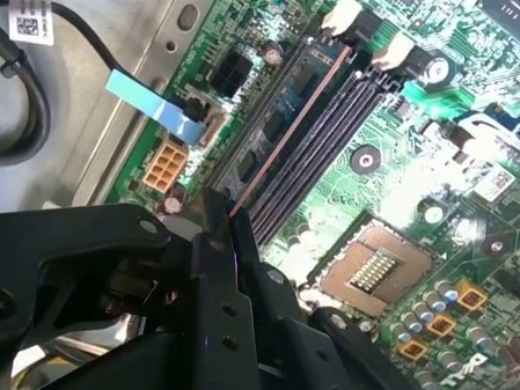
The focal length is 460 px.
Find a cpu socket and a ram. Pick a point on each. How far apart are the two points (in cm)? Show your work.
Cpu socket: at (376, 269), depth ≈ 20.3 cm
Ram: at (287, 130), depth ≈ 16.8 cm
Difference across the image ≈ 7.1 cm
Depth difference = 20.3 - 16.8 = 3.5 cm
Total distance = √(difference across the image² + depth difference²) = √(7.1² + 3.5²) = 7.9 cm
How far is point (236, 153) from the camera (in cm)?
17.2
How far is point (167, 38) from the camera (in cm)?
16.7
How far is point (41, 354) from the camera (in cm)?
20.9
